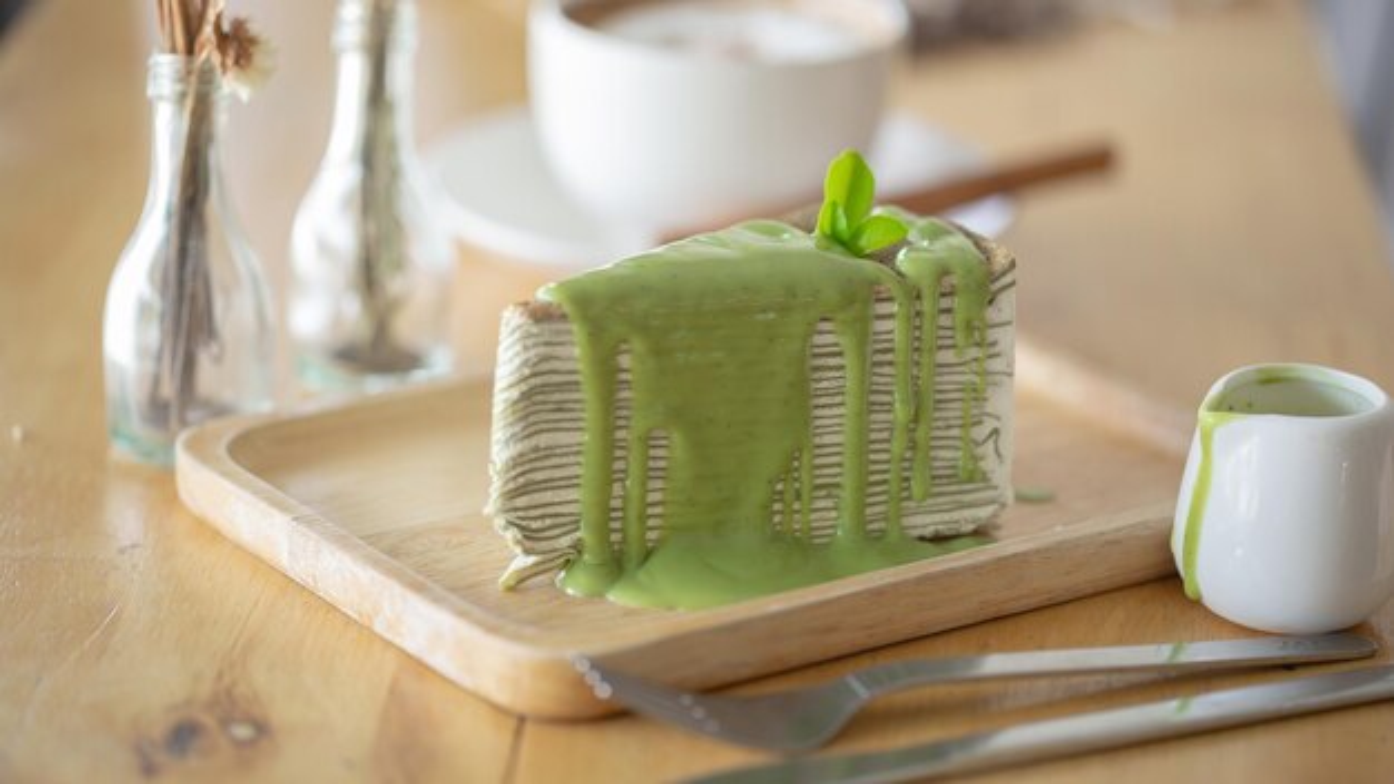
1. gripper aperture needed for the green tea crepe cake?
7.5 cm
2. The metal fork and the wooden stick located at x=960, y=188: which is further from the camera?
The wooden stick
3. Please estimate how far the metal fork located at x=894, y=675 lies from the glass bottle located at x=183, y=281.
20.6 cm
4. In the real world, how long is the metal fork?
14.9 cm
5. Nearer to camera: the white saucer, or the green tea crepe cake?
The green tea crepe cake
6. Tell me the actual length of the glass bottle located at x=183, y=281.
9.2 cm
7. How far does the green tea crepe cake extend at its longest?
11.3 cm
